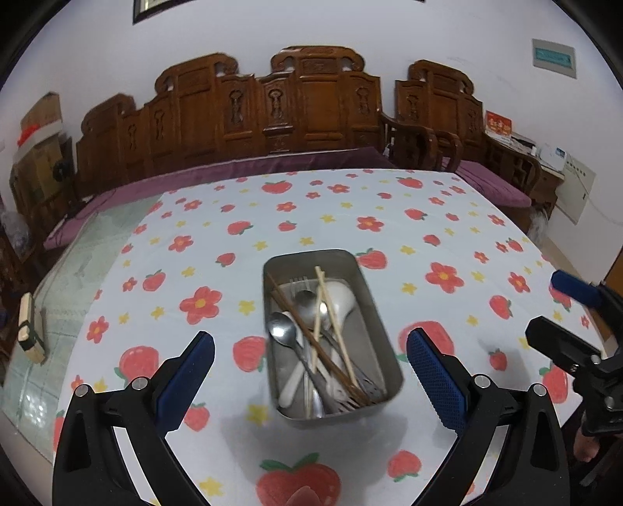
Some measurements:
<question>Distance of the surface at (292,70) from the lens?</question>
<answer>993 mm</answer>
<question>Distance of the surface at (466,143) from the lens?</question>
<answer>1205 mm</answer>
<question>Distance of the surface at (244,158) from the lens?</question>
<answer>1179 mm</answer>
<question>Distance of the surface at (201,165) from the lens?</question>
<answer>1170 mm</answer>
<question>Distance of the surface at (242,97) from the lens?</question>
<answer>1034 mm</answer>
